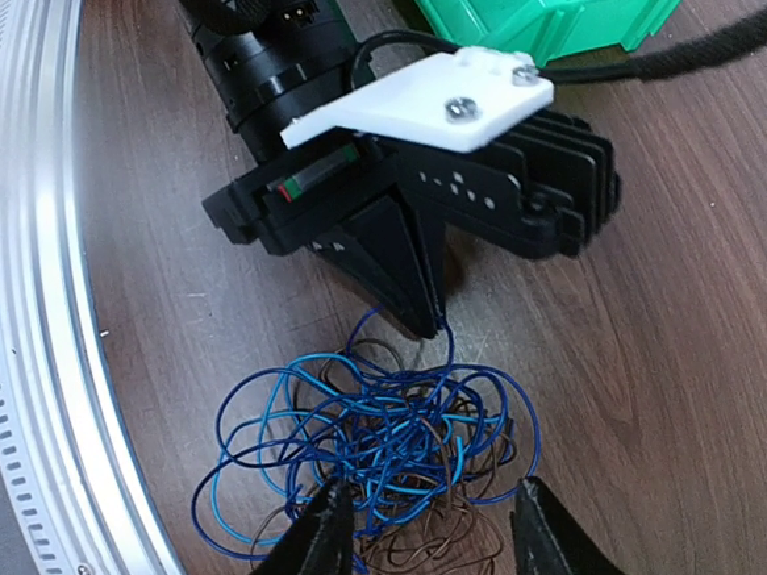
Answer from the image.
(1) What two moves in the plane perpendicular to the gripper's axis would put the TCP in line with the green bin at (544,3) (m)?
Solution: 0.058 m to the right, then 0.130 m up
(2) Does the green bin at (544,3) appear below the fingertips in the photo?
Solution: no
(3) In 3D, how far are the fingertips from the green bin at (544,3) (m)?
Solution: 0.221 m
